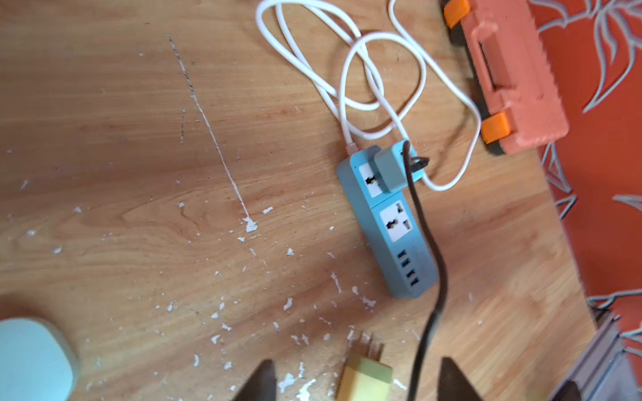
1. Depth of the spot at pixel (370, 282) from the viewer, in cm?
32.5 cm
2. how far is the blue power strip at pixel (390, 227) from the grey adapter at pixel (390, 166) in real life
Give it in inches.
2.6 in
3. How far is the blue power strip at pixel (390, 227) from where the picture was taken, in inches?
12.4 in
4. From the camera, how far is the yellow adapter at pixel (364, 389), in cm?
26.8 cm
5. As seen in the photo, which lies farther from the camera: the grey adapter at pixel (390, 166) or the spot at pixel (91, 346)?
The grey adapter at pixel (390, 166)
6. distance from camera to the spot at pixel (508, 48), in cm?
45.0 cm
